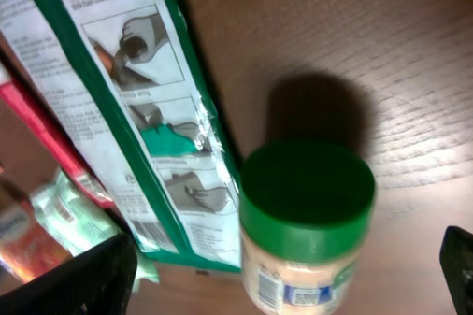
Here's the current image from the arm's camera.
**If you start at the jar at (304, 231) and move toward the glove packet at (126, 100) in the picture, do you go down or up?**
up

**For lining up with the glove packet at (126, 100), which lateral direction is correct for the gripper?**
left

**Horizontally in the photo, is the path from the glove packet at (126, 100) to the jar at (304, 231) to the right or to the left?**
right

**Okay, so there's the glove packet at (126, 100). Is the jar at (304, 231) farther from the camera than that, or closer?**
closer

